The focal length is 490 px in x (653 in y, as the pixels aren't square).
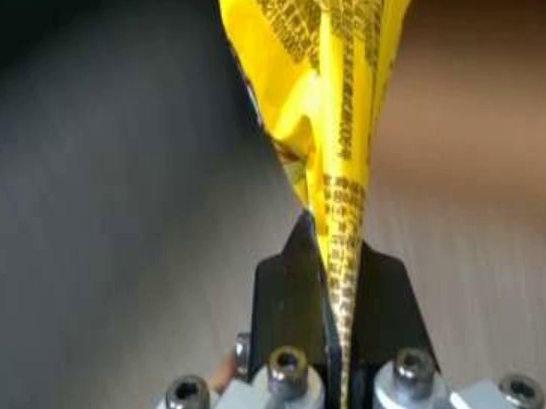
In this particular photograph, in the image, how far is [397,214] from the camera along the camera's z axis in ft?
1.396

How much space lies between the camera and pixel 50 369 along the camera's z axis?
1.141 ft

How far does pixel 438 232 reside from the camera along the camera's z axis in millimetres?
401

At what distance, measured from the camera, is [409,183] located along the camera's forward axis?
1.418 feet

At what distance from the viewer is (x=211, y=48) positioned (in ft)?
1.445

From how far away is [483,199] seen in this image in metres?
0.392

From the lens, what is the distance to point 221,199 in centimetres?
48.1
